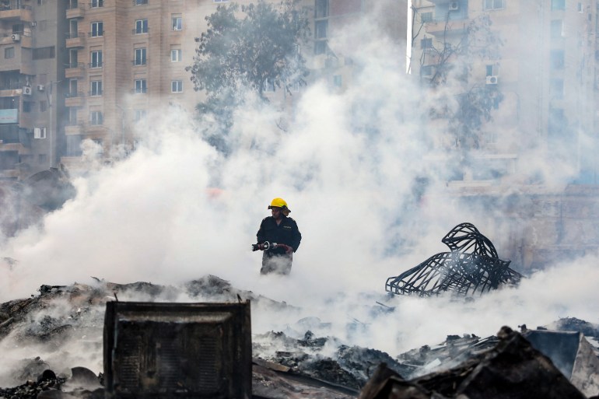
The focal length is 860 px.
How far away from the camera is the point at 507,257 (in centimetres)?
2230

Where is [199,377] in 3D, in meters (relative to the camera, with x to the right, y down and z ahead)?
(-0.62, 1.11, 5.35)

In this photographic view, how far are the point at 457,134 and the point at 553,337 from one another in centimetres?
2634

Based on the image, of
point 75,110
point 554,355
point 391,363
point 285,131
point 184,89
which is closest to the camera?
point 554,355

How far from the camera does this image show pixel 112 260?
48.7 ft

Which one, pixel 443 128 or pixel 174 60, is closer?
pixel 443 128

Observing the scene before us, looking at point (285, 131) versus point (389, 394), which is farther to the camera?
point (285, 131)

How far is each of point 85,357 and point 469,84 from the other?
96.5 feet

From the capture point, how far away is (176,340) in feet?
17.5

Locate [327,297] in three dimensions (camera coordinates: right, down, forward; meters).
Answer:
(0.42, 1.50, 13.07)

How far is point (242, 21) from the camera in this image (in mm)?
33594

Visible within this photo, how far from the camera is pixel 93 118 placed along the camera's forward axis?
162 ft

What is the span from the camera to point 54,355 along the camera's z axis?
8.29 m

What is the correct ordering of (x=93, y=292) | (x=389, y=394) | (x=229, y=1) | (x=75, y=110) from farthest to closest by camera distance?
(x=75, y=110) > (x=229, y=1) > (x=93, y=292) > (x=389, y=394)

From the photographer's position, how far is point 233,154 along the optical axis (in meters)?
27.1

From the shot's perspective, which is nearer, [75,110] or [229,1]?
[229,1]

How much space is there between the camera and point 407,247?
909 inches

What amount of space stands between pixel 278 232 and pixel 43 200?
48.1ft

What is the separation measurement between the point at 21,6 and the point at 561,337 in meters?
57.8

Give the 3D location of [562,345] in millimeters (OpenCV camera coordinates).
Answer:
(1996, 1112, 6508)

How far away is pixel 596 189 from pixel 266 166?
9.28 meters

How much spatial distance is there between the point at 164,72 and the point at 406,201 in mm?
24779

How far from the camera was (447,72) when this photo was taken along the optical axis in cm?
3506
